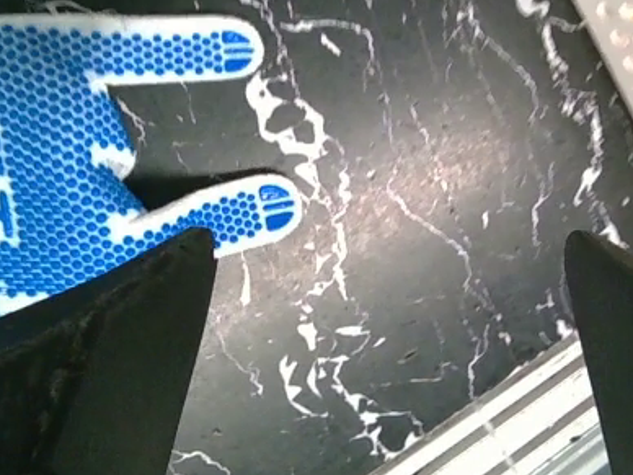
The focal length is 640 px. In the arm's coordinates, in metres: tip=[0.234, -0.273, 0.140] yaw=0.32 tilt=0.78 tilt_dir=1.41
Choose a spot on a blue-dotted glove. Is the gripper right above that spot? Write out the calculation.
Blue-dotted glove: pixel (7, 152)
Going straight down, the gripper lands at: (264, 151)
Gap right in the image ≈ -0.091 m
Gap up in the image ≈ 0.009 m
Image right, in the arm's axes = (cos(yaw), sin(yaw)) = (cos(0.32), sin(0.32)) = (0.949, 0.315)
Image up, in the arm's axes = (-sin(yaw), cos(yaw)) = (-0.315, 0.949)
Move = gap right * image right + gap up * image up = -0.091 * (0.949, 0.315) + 0.009 * (-0.315, 0.949) = (-0.089, -0.020) m
New position = tip + move = (0.234, -0.273) + (-0.089, -0.020) = (0.145, -0.293) m
Distance to move = sqrt((-0.089)^2 + (-0.020)^2) = 0.091 m
Lined up (within 0.02 m)? 0.091 >= 0.02, so no
